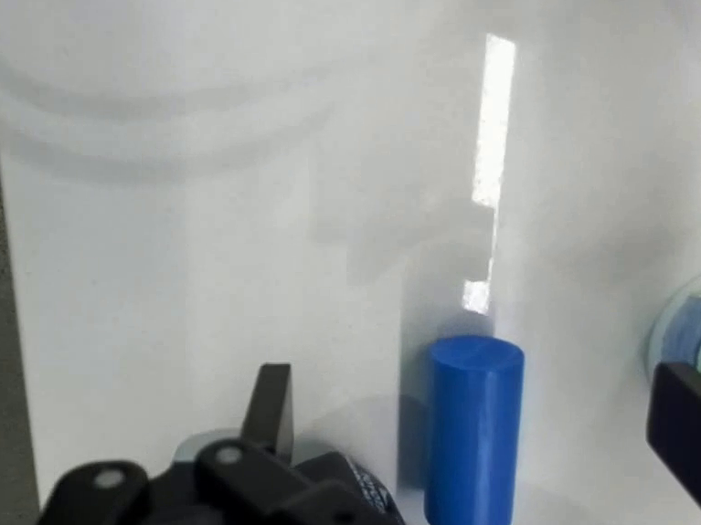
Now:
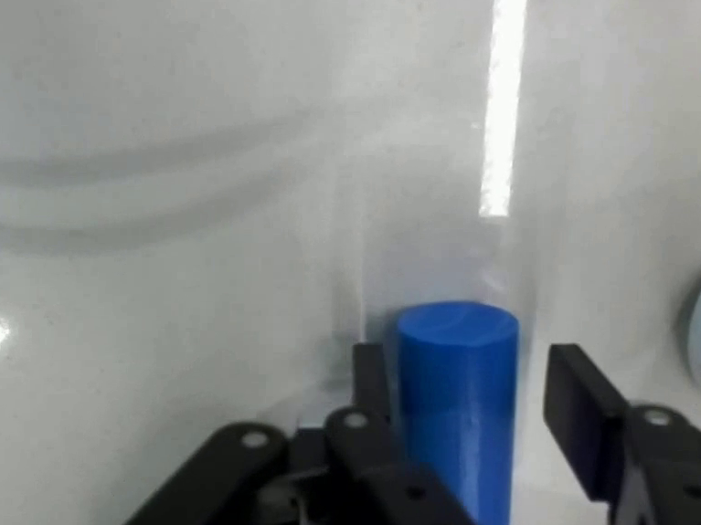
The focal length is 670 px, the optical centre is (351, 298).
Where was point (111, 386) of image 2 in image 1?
[196, 394]
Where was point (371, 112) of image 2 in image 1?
[412, 184]
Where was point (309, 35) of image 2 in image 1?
[368, 126]
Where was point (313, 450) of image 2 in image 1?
on the gripper
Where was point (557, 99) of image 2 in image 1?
[554, 175]
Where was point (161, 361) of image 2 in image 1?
[237, 374]
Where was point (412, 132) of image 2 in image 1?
[443, 199]
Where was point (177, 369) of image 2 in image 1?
[249, 381]
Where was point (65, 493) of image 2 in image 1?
hidden
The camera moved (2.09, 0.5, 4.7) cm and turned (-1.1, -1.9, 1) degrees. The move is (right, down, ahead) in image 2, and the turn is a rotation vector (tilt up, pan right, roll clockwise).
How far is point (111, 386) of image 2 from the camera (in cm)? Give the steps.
Match in image 1: (196, 394)
Lens distortion: small
With the camera's turn undone = (196, 394) rotated by (1.1, 1.9, -1) degrees = (221, 383)
Shift in x = 221 − 111 = 110 px
Pixels from centre = 221 − 351 = -130 px
Depth = (focal length × move right − pixels from centre × move ahead) ÷ shift = (670 × 2.09 − (-130) × 4.7) ÷ 110 = (1400.3 − (-611)) ÷ 110 = 2011.3 ÷ 110 = 18.3 cm
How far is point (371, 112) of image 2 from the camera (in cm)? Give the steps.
Match in image 1: (412, 184)
Lens distortion: small
With the camera's turn undone = (412, 184) rotated by (1.1, 1.9, -1) degrees = (433, 169)
Shift in x = 433 − 371 = 62 px
Pixels from centre = 433 − 351 = 82 px
Depth = (focal length × move right − pixels from centre × move ahead) ÷ shift = (670 × 2.09 − 82 × 4.7) ÷ 62 = (1400.3 − 385.4) ÷ 62 = 1014.9 ÷ 62 = 16.4 cm
